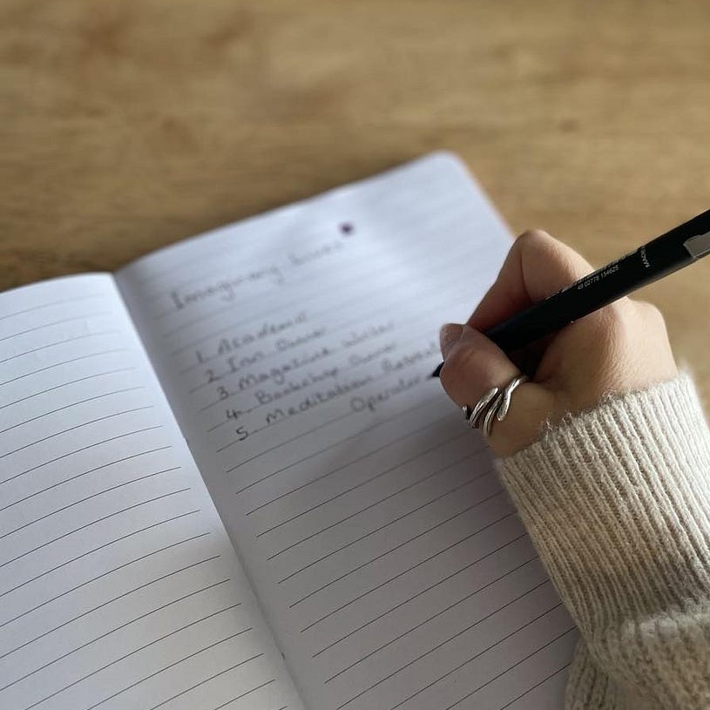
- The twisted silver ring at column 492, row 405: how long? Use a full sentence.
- The real-world length of the twisted silver ring at column 492, row 405 comes to approximately 2.3 cm.
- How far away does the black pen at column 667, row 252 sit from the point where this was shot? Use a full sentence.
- Looking through the camera, the black pen at column 667, row 252 is about 34.7 cm away.
